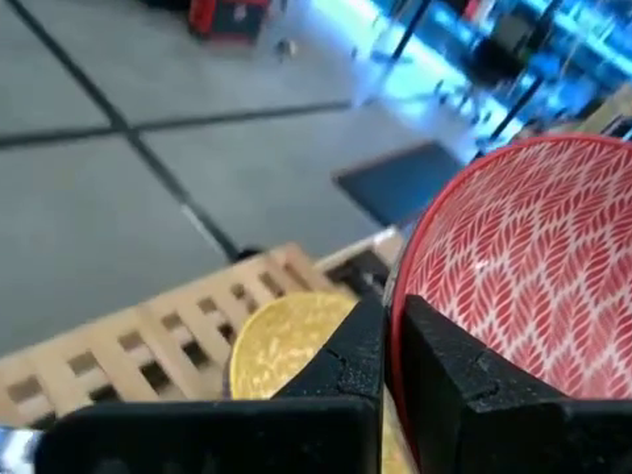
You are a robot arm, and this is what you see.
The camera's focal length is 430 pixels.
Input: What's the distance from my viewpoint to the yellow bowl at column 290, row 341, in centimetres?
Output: Roughly 28.1cm
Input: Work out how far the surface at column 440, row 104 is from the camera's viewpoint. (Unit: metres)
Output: Roughly 4.303m
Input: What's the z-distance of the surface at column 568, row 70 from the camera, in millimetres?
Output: Roughly 3542mm
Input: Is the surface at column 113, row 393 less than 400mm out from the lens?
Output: Yes
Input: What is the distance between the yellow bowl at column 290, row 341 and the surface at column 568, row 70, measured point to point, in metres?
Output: Roughly 4.230m
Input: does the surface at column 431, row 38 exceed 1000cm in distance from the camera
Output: No
